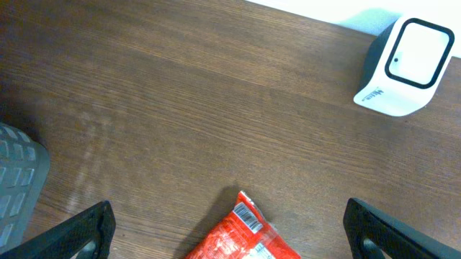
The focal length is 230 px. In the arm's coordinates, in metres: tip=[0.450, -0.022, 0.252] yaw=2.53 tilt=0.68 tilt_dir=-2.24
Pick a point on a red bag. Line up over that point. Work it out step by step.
Red bag: pixel (243, 237)
Spot straight below the gripper: (221, 191)
Gap right in the image ≈ 0.028 m
Gap up in the image ≈ -0.056 m
Image right, in the arm's axes = (cos(yaw), sin(yaw)) = (cos(2.53), sin(2.53)) = (-0.819, 0.574)
Image up, in the arm's axes = (-sin(yaw), cos(yaw)) = (-0.574, -0.819)
Move = gap right × image right + gap up × image up = 0.028 × (-0.819, 0.574) + (-0.056) × (-0.574, -0.819) = (0.009, 0.062) m
Target = tip + move = (0.450, -0.022) + (0.009, 0.062) = (0.459, 0.040) m
Distance to move = √(0.009² + 0.062²) = 0.063 m
Already lined up (within 0.02 m)? 0.063 ≥ 0.02, so no
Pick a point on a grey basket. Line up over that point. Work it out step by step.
Grey basket: pixel (24, 157)
Spot straight below the gripper: (221, 191)
Gap right in the image ≈ -0.245 m
Gap up in the image ≈ 0.039 m
Image right, in the arm's axes = (cos(yaw), sin(yaw)) = (cos(2.53), sin(2.53)) = (-0.819, 0.574)
Image up, in the arm's axes = (-sin(yaw), cos(yaw)) = (-0.574, -0.819)
Move = gap right × image right + gap up × image up = -0.245 × (-0.819, 0.574) + 0.039 × (-0.574, -0.819) = (0.178, -0.173) m
Target = tip + move = (0.450, -0.022) + (0.178, -0.173) = (0.628, -0.195) m
Distance to move = √(0.178² + (-0.173)²) = 0.248 m
Already lined up (within 0.02 m)? 0.248 ≥ 0.02, so no
